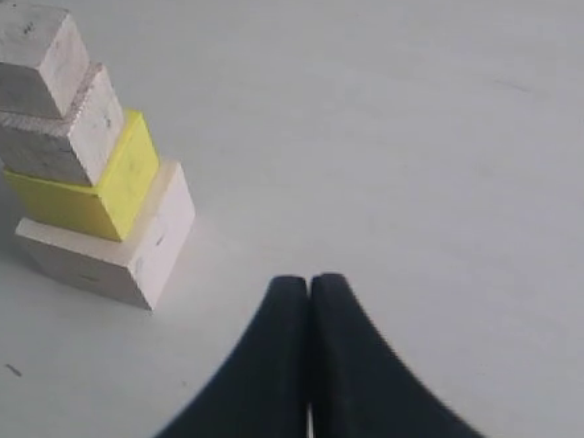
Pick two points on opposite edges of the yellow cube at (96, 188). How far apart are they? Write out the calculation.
True size: about 8.4 cm
Opposite edges: (34, 218), (157, 159)
Size in the image = sqrt((157 - 34)^2 + (218 - 159)^2) = 136 px
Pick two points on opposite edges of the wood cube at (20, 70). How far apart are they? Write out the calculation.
True size: about 5.3 cm
Opposite edges: (14, 111), (31, 5)
Size in the image = sqrt((31 - 14)^2 + (111 - 5)^2) = 107 px
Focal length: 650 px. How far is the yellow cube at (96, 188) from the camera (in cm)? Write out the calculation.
Depth = focal length * true size / size in the image = 650 * 8.4 / 136 = 40.1 cm
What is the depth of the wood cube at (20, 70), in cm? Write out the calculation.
Depth = focal length * true size / size in the image = 650 * 5.3 / 107 = 32.2 cm
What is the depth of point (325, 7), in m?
0.64
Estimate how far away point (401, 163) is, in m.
0.53
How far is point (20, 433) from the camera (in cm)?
42.6
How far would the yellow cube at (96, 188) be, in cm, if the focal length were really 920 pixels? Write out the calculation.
Depth = focal length * true size / size in the image = 920 * 8.4 / 136 = 56.8 cm
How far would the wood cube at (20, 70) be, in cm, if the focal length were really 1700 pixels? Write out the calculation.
Depth = focal length * true size / size in the image = 1700 * 5.3 / 107 = 84.2 cm
